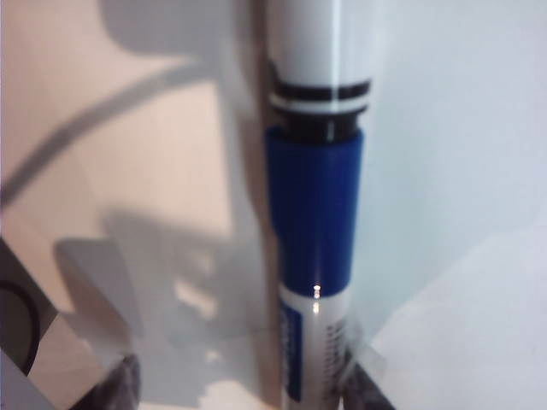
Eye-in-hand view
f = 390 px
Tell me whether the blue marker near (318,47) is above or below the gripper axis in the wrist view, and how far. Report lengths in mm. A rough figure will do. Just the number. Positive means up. 71
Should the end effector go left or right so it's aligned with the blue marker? right
